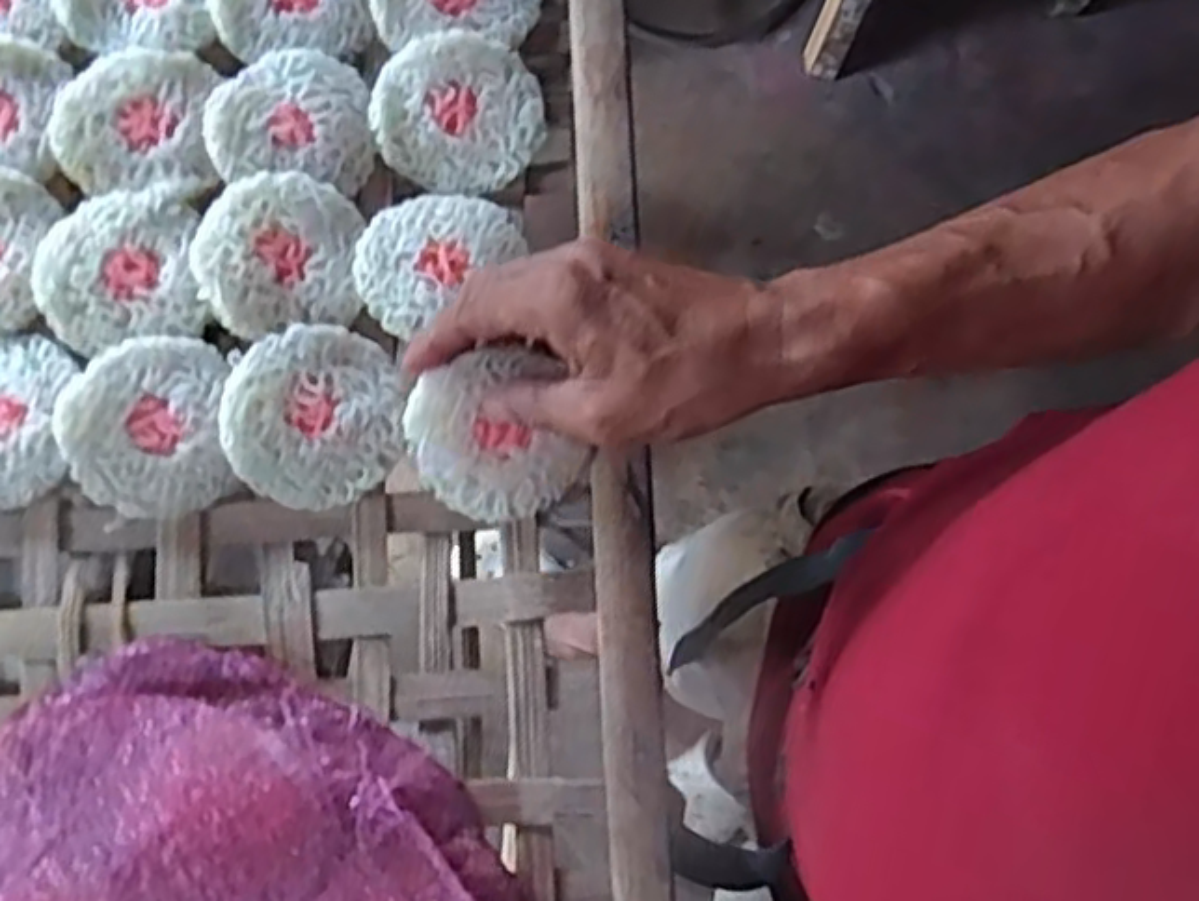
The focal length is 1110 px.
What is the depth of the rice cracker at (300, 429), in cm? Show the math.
Opposite edges: (310, 324), (310, 511)
Real size ≈ 8.1 cm
Size in the image = 511 − 324 = 187 px
Distance = focal length × real size ÷ size in the image = 1110 × 8.1 ÷ 187 = 48.1 cm
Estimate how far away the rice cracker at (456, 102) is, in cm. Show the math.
Opposite edges: (368, 111), (544, 111)
Real size ≈ 8.2 cm
Size in the image = 544 − 368 = 176 px
Distance = focal length × real size ÷ size in the image = 1110 × 8.2 ÷ 176 = 51.7 cm
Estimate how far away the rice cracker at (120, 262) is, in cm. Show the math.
Opposite edges: (30, 279), (194, 279)
Real size ≈ 7.2 cm
Size in the image = 194 − 30 = 164 px
Distance = focal length × real size ÷ size in the image = 1110 × 7.2 ÷ 164 = 48.7 cm
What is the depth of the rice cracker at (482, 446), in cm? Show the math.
Opposite edges: (466, 351), (522, 519)
Real size ≈ 7.5 cm
Size in the image = √((522 − 466)² + (519 − 351)²) = 177 px
Distance = focal length × real size ÷ size in the image = 1110 × 7.5 ÷ 177 = 47.0 cm
